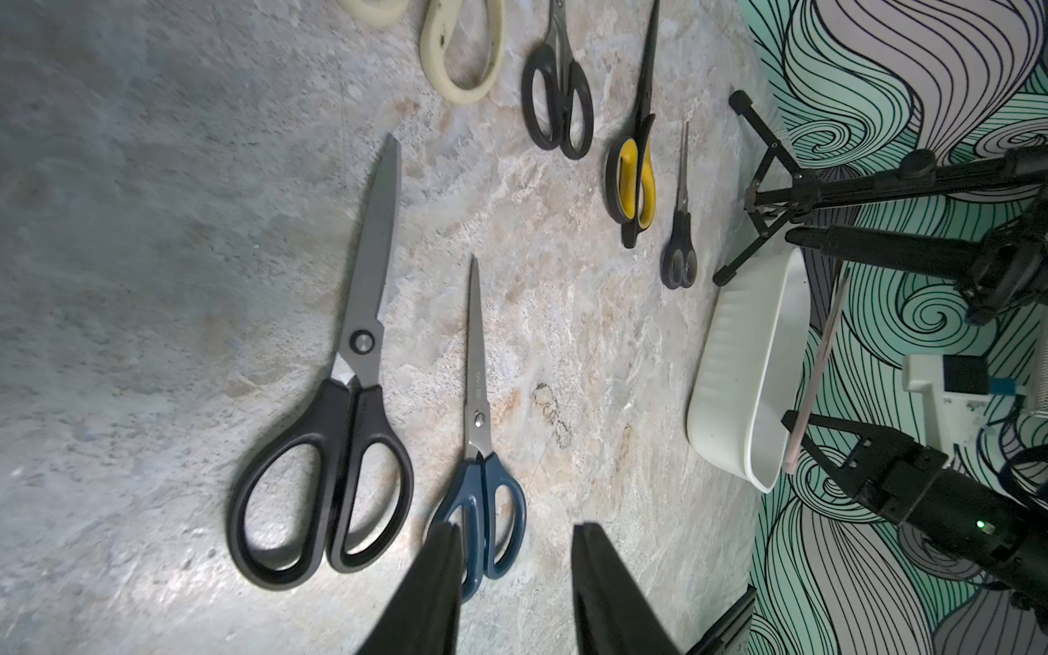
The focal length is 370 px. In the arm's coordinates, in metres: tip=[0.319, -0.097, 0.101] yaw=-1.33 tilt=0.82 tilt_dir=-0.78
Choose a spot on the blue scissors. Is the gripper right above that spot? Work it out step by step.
Blue scissors: pixel (482, 474)
Where the gripper would land: (383, 447)
Error right in the picture ≈ 0.056 m
Error up in the picture ≈ -0.029 m
Picture right, in the arm's axes = (cos(yaw), sin(yaw)) = (cos(-1.33), sin(-1.33)) = (0.238, -0.971)
Picture up, in the arm's axes = (-sin(yaw), cos(yaw)) = (0.971, 0.238)
Move = error right · picture right + error up · picture up = 0.056 · (0.238, -0.971) + (-0.029) · (0.971, 0.238) = (-0.015, -0.061) m
Target = tip + move = (0.319, -0.097) + (-0.015, -0.061) = (0.304, -0.158) m
Distance to move = √((-0.015)² + (-0.061)²) = 0.063 m
Lined up (within 0.02 m)? 0.063 ≥ 0.02, so no
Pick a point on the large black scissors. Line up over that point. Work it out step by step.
Large black scissors: pixel (344, 424)
Where the gripper would land: (383, 447)
Error right in the picture ≈ -0.015 m
Error up in the picture ≈ 0.013 m
Picture right, in the arm's axes = (cos(yaw), sin(yaw)) = (cos(-1.33), sin(-1.33)) = (0.238, -0.971)
Picture up, in the arm's axes = (-sin(yaw), cos(yaw)) = (0.971, 0.238)
Move = error right · picture right + error up · picture up = -0.015 · (0.238, -0.971) + 0.013 · (0.971, 0.238) = (0.009, 0.018) m
Target = tip + move = (0.319, -0.097) + (0.009, 0.018) = (0.328, -0.079) m
Distance to move = √(0.009² + 0.018²) = 0.02012 m
Lined up before the move (within 0.02 m)? 0.02012 ≥ 0.02, so no
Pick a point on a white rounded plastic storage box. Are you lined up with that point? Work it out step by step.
White rounded plastic storage box: pixel (748, 378)
Where the gripper would land: (383, 447)
Error right in the picture ≈ 0.349 m
Error up in the picture ≈ -0.012 m, after correcting for the viewing angle (in raw pixels, the point is above the landing spot)
Picture right, in the arm's axes = (cos(yaw), sin(yaw)) = (cos(-1.33), sin(-1.33)) = (0.238, -0.971)
Picture up, in the arm's axes = (-sin(yaw), cos(yaw)) = (0.971, 0.238)
Move = error right · picture right + error up · picture up = 0.349 · (0.238, -0.971) + (-0.012) · (0.971, 0.238) = (0.071, -0.342) m
Target = tip + move = (0.319, -0.097) + (0.071, -0.342) = (0.390, -0.439) m
Distance to move = √(0.071² + (-0.342)²) = 0.349 m
Lined up (within 0.02 m)? 0.349 ≥ 0.02, so no
